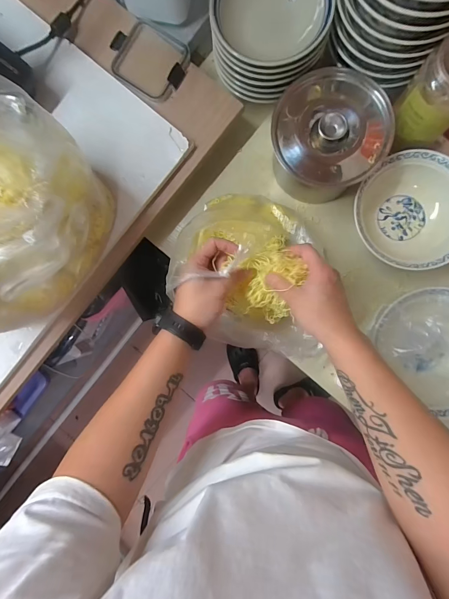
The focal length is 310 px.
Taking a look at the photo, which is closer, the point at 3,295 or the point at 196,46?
the point at 3,295

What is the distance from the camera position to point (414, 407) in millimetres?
311

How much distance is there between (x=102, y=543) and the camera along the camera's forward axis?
0.275 metres

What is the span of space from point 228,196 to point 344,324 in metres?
0.282

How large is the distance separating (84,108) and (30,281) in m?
0.319

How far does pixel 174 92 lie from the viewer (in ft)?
1.717

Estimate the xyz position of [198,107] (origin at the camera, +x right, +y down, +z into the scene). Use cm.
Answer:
(-4.5, -32.6, 52.4)

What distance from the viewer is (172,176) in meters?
0.516

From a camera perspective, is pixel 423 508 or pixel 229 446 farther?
pixel 229 446

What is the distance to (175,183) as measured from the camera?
1.706 ft

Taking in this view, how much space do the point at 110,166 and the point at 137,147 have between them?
55 millimetres

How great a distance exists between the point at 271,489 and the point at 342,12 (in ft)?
2.088

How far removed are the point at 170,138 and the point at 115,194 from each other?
5.14 inches

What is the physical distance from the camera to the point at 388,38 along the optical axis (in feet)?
1.440

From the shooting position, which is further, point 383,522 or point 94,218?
point 94,218

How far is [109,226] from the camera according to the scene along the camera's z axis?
0.504 m

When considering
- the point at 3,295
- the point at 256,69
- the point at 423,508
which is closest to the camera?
the point at 423,508

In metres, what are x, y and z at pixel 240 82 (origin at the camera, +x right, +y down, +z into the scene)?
(0.028, -0.378, 0.539)

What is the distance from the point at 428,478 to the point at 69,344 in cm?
112.9

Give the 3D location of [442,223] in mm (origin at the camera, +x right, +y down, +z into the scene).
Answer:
(363, -126, 515)

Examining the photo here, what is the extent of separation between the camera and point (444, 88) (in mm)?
426

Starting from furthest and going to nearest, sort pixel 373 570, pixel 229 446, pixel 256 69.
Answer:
pixel 256 69 > pixel 229 446 > pixel 373 570

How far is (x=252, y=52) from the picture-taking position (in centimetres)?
52.3
